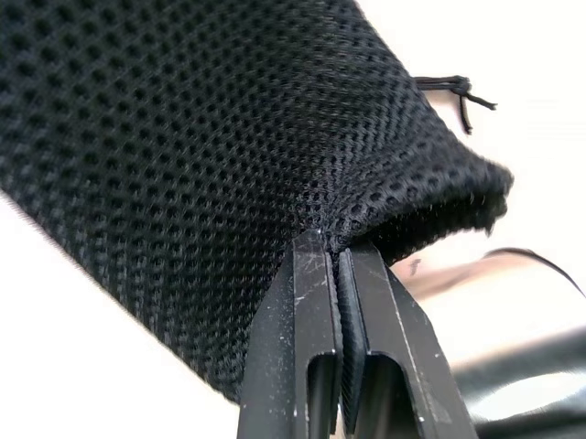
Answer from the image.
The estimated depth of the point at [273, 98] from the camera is 102 millimeters.
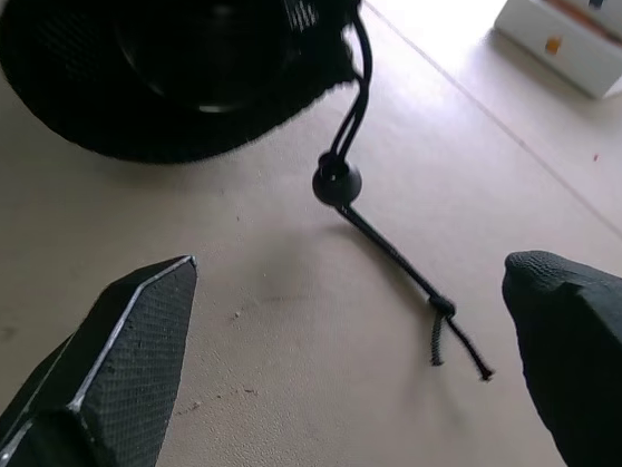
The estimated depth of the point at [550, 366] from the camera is 77 millimeters.
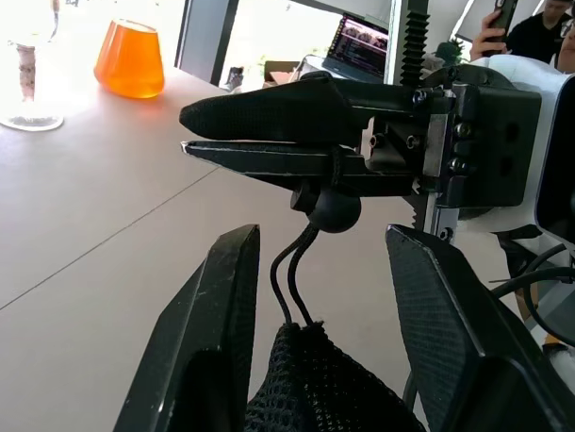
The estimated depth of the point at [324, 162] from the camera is 123 millimeters.
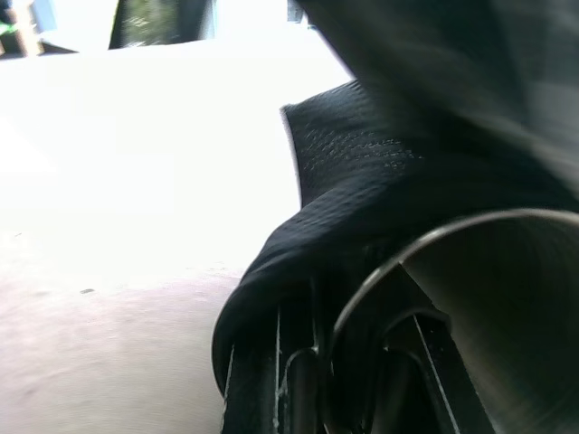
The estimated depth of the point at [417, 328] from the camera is 60 millimeters.
